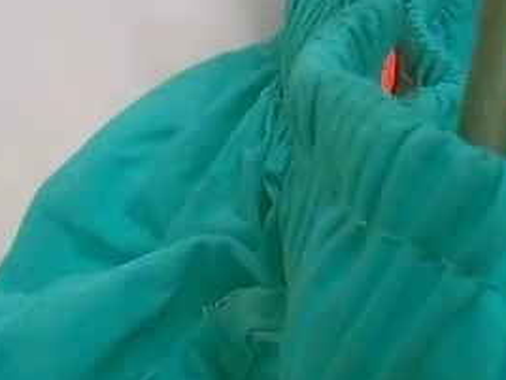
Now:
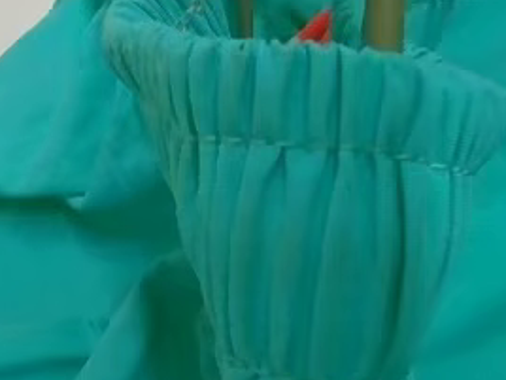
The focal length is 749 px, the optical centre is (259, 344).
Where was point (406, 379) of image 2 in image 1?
moved
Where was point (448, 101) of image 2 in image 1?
moved
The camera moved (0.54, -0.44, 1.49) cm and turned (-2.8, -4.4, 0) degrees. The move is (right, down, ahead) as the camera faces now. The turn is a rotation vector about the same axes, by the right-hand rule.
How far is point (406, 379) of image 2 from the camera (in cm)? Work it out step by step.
Match in image 1: it moved, so can't triangulate
Depth by eye ≈ 6.3 cm
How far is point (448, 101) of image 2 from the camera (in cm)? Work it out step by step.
Match in image 1: it moved, so can't triangulate
Depth by eye ≈ 5.7 cm
